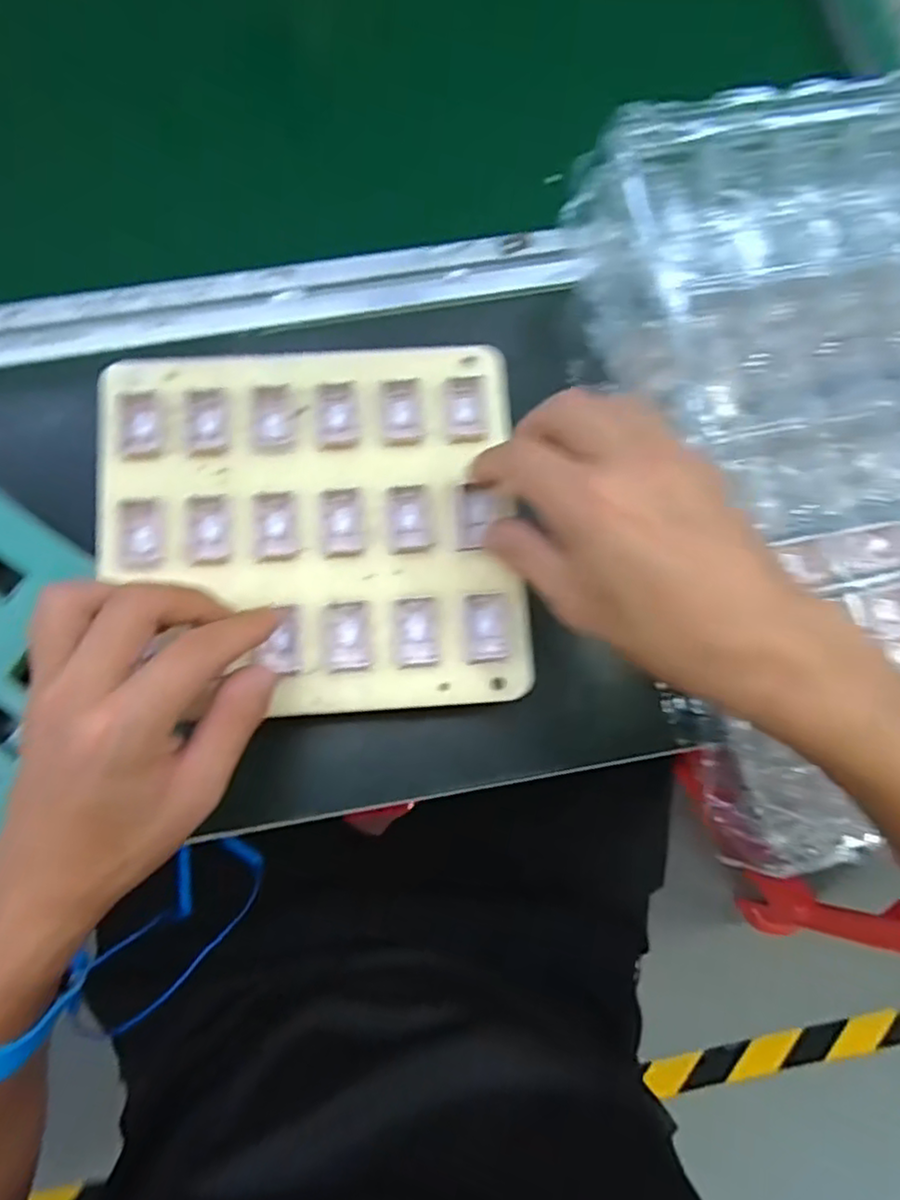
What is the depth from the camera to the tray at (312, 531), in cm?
32.2
